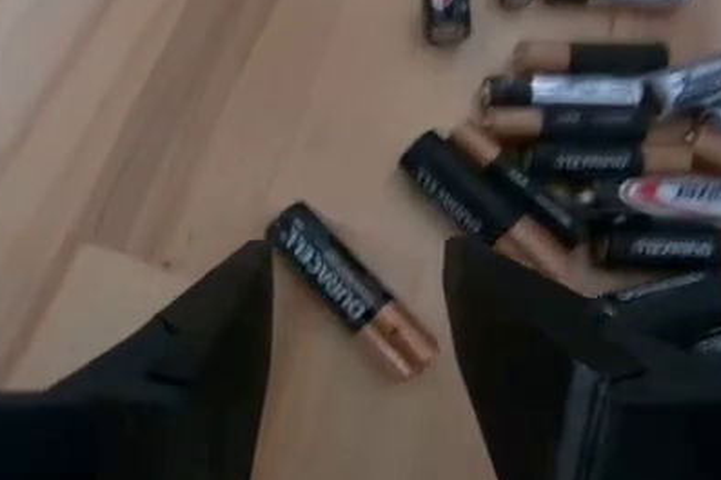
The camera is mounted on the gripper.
To nest the black-and-copper Duracell battery @ <338, 277> onto the cylindrical black battery @ <681, 306>, which horizontal direction must the black-and-copper Duracell battery @ <338, 277> move as the camera sees it: left or right?
Right.
Is the cylindrical black battery @ <681, 306> lost if only the right half of the frame is kept?
No.
If the picture were mirrored vertically, on which side of the copper-top battery @ <616, 59> would the black-and-copper Duracell battery @ <338, 277> show up, right or left?
Left.
